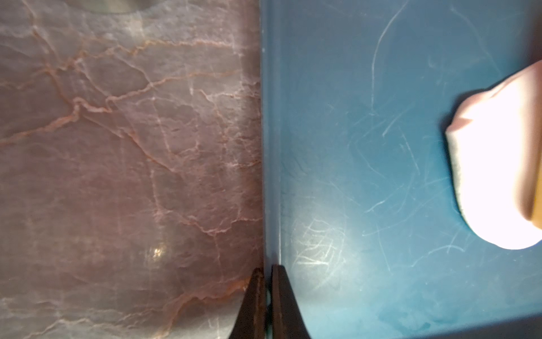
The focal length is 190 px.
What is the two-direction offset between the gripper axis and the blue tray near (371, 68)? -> right 0.050 m, up 0.087 m
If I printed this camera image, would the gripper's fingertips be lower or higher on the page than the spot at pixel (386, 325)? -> higher
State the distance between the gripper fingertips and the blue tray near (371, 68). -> 0.108 m
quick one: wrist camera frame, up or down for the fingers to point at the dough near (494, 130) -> up
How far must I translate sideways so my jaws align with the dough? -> right 0.115 m
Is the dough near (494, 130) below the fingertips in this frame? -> no
